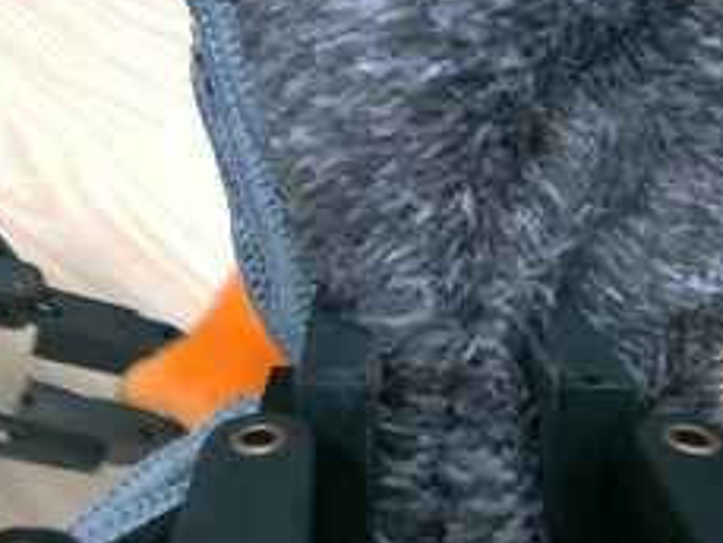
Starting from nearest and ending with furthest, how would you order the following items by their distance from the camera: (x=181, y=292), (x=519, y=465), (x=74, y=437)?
(x=519, y=465)
(x=74, y=437)
(x=181, y=292)

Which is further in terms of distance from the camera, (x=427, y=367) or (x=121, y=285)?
(x=121, y=285)

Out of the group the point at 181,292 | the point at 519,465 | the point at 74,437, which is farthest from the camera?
the point at 181,292

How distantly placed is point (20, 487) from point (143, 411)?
0.329 feet

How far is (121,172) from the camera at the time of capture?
12.07 inches

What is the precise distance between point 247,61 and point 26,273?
0.112 metres

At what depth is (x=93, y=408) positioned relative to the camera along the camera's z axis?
0.159 metres

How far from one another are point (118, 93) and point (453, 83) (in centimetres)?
29.2

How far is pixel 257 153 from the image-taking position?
83 mm

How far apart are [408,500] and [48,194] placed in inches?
10.71

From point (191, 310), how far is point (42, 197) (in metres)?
0.092

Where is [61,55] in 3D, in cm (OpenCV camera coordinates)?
(-15.0, -10.9, 34.9)

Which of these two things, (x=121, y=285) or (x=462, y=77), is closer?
(x=462, y=77)

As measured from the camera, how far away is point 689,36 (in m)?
0.092

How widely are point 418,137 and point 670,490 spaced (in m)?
0.044

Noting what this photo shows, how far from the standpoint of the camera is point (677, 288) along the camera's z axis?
3.65 inches

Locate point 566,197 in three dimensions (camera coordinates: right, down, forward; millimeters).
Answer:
(25, -9, 84)

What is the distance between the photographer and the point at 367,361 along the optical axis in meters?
0.075

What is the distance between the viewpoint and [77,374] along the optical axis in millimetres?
251

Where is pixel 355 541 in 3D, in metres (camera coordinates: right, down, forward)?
(-0.001, 0.029, 0.072)

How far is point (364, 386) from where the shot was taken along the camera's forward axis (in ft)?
0.235

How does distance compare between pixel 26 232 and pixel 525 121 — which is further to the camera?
pixel 26 232

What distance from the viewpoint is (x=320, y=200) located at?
0.257 feet
